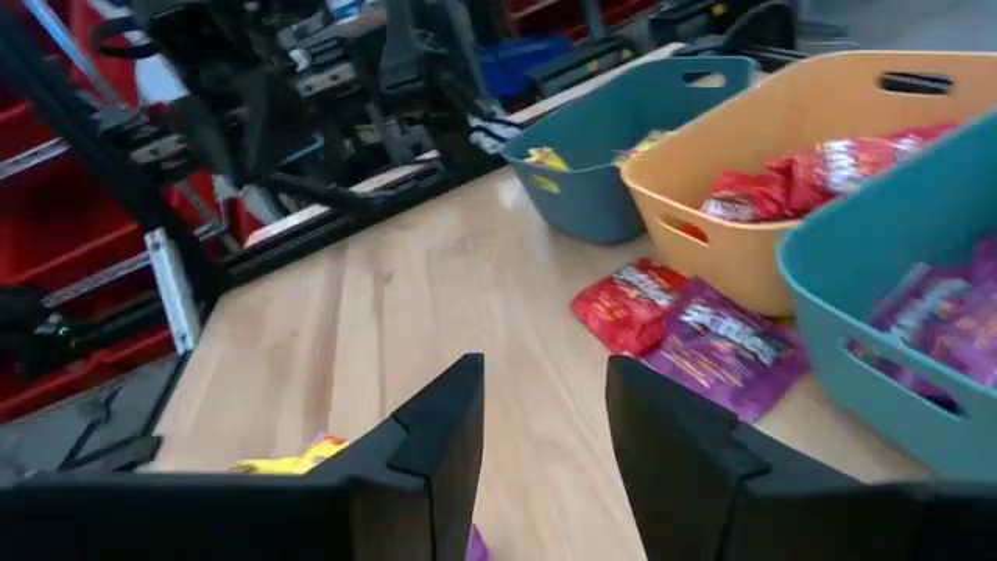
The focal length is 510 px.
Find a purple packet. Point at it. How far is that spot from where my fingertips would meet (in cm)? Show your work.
Where the fingertips would meet: pixel (551, 370), depth ~ 10.9 cm
Purple packet: pixel (728, 352), depth ~ 28.0 cm
Forward = object depth - fingertip depth = 28.0 - 10.9 = 17.1 cm
Right of the fingertips ~ 11.4 cm
Down from the fingertips ~ 2.0 cm
Straight-line distance = sqrt(forward**2 + right**2 + down**2) = sqrt(17.1**2 + 11.4**2 + 2.0**2) = 20.6 cm
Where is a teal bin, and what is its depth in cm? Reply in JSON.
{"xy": [651, 98], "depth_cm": 51.8}
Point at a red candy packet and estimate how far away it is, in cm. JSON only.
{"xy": [620, 304], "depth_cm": 34.7}
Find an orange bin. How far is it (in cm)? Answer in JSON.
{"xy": [821, 102], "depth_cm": 38.6}
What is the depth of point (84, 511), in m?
0.036
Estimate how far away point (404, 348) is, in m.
0.414
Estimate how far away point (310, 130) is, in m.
0.389
